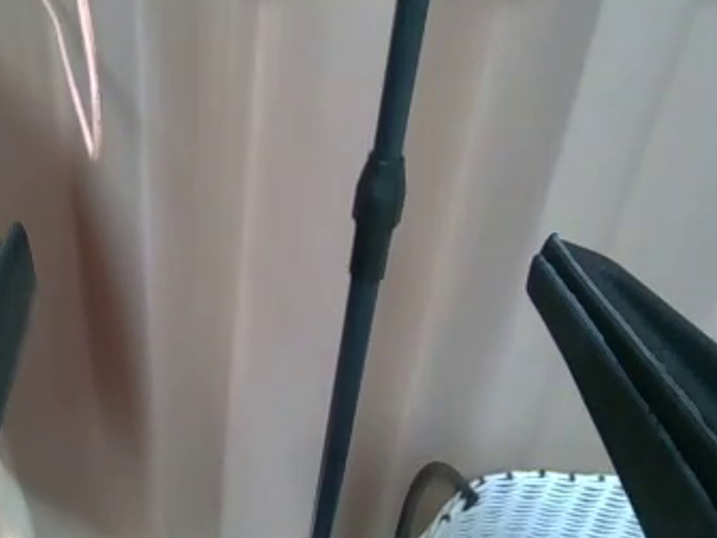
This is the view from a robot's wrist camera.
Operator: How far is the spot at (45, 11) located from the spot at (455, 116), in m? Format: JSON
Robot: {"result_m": 0.396}
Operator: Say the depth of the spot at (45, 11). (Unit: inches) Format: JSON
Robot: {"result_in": 22.3}
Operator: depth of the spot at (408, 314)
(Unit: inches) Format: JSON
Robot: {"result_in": 33.1}
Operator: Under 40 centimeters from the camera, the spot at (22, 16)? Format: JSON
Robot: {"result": false}
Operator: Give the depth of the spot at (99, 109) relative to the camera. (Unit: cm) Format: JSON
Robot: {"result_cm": 63.0}
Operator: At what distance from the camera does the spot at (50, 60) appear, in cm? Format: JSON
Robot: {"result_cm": 58.9}
